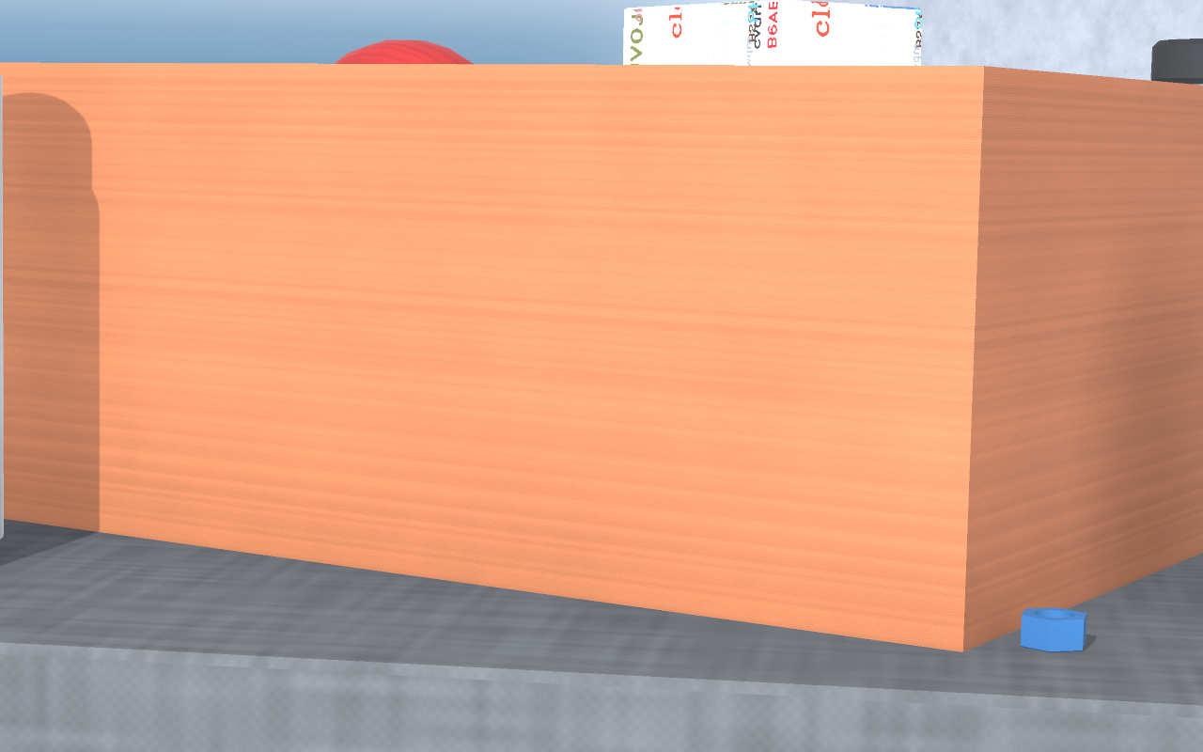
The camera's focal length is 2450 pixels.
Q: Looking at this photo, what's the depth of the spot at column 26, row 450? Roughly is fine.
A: 0.64 m.
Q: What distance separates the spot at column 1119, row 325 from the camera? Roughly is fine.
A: 0.57 m.
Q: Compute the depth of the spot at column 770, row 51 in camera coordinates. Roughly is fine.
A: 0.86 m.
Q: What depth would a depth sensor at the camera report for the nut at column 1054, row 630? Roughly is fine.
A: 0.51 m.
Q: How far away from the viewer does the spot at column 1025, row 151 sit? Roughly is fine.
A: 0.51 m.
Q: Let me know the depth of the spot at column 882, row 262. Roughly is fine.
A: 0.51 m.
